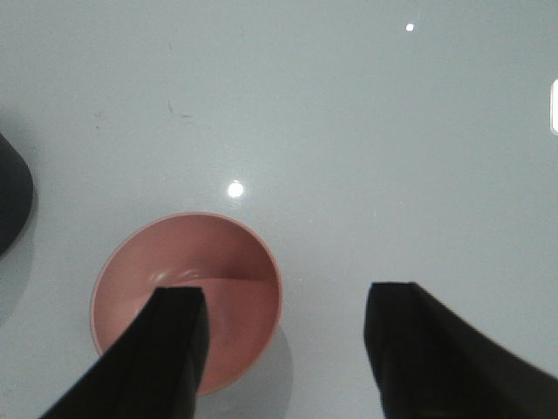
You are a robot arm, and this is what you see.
[request] Identify the one closer to the camera: the surface at column 154, row 241 or the surface at column 527, row 69. Format: JSON
[reply] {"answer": "surface at column 154, row 241"}
[request] What's the z-distance of the surface at column 308, row 237 from the camera? Answer in millimeters. Format: JSON
[reply] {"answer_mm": 395}
[request] Estimate the distance that separates the surface at column 552, row 255 and the surface at column 272, row 296. Answer in millimeters. Format: JSON
[reply] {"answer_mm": 260}
[request] So how far away from us is the surface at column 272, row 296 in this picture? Answer in millimeters. Format: JSON
[reply] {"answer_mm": 322}
[request] distance the surface at column 93, row 133 and the surface at column 527, row 69
Answer in millimeters. Format: JSON
[reply] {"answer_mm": 494}
[request] Find the depth of the surface at column 552, row 255. Answer in millimeters. Format: JSON
[reply] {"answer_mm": 388}
